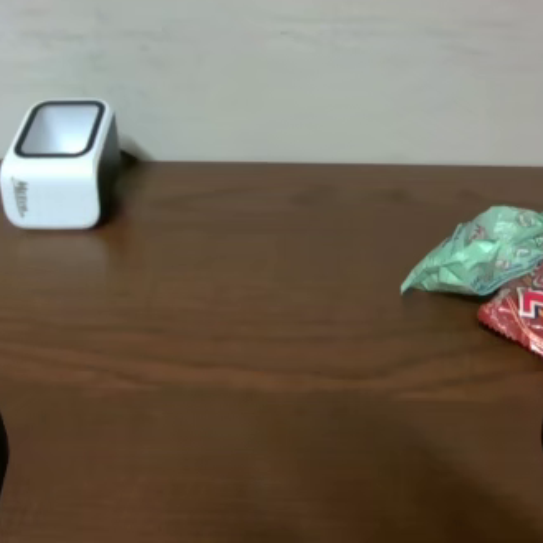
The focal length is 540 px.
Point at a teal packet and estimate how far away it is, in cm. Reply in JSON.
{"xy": [492, 251], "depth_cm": 37.5}
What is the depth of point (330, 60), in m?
0.560
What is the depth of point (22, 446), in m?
0.291
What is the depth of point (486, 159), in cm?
60.2
